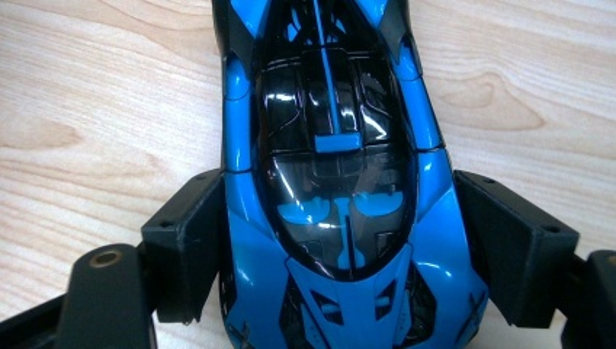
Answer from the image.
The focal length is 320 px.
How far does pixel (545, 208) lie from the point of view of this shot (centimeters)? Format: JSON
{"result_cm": 11}
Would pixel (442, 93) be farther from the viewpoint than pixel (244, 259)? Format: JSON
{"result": true}
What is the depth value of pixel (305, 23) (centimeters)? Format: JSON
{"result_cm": 9}
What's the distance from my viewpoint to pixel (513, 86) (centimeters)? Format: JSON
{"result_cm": 12}
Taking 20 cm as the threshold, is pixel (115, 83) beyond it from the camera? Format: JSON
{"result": false}
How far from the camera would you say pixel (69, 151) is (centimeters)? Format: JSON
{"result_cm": 12}
